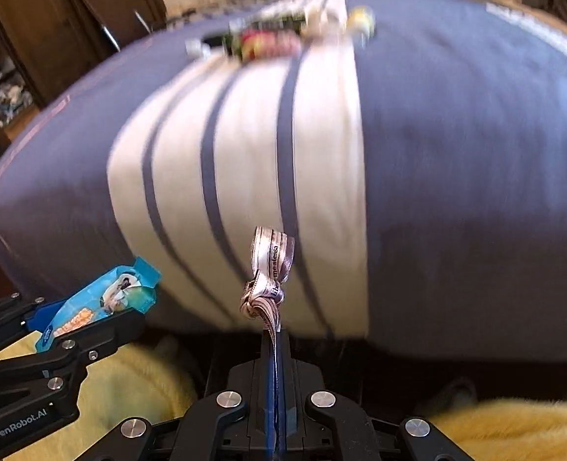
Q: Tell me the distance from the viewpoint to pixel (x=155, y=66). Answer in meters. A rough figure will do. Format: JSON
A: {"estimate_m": 0.42}
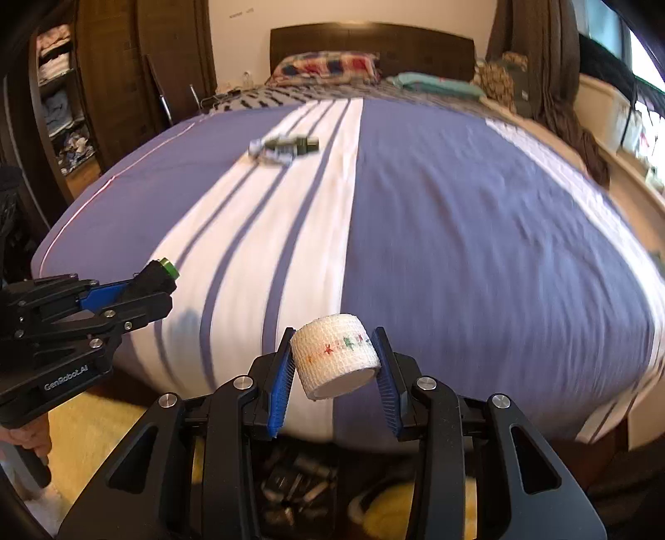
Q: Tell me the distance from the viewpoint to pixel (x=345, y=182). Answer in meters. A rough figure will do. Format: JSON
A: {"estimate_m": 0.29}
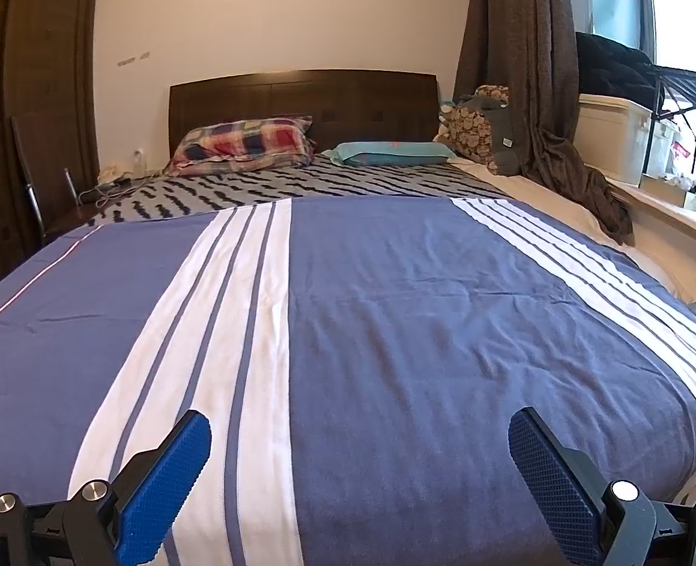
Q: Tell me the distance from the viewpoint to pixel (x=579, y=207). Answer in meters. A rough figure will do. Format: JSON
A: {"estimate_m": 1.05}
